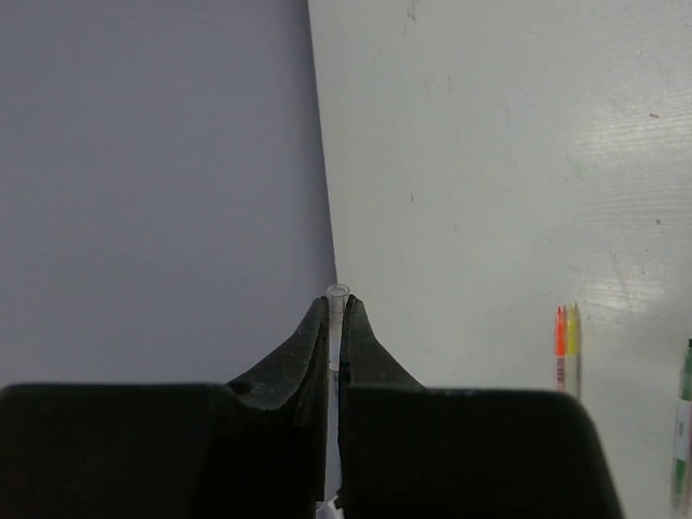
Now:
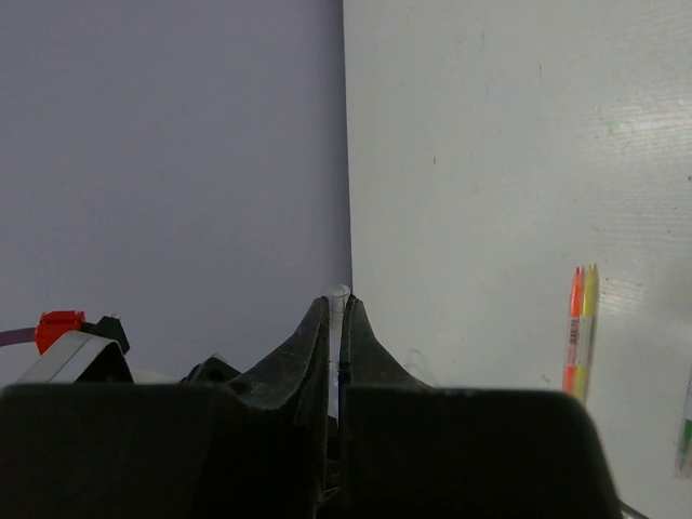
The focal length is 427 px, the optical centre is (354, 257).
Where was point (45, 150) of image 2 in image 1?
[20, 213]
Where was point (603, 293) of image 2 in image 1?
[586, 332]
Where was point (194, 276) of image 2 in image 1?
[179, 325]
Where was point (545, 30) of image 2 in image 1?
[509, 76]
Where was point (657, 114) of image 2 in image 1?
[622, 159]
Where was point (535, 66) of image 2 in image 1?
[502, 110]
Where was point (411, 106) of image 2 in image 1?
[385, 145]
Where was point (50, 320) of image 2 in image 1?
moved
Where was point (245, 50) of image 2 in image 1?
[218, 96]
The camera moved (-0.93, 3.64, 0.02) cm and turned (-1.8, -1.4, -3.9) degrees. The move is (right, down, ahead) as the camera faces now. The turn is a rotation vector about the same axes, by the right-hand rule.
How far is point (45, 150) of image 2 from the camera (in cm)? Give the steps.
Match in image 1: (20, 213)
Lens distortion: small
With the camera's turn undone = (20, 213) rotated by (1.8, 1.4, 3.9) degrees = (39, 178)
Disparity in y = 178 − 150 = 28 px
Pixels from centre = 178 − 257 = -79 px
Depth = (focal length × move down − pixels from centre × move ahead) / disparity = (427 × 3.64 − (-79) × 0.02) / 28 = (1554.28 − (-1.58)) / 28 = 1555.86 / 28 = 55.6 cm
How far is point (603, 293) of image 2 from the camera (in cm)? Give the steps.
Match in image 1: (586, 332)
Lens distortion: small
With the camera's turn undone = (586, 332) rotated by (1.8, 1.4, 3.9) degrees = (593, 335)
Disparity in y = 335 − 293 = 42 px
Pixels from centre = 335 − 257 = 78 px
Depth = (focal length × move down − pixels from centre × move ahead) / disparity = (427 × 3.64 − 78 × 0.02) / 42 = (1554.28 − 1.56) / 42 = 1552.72 / 42 = 37.0 cm
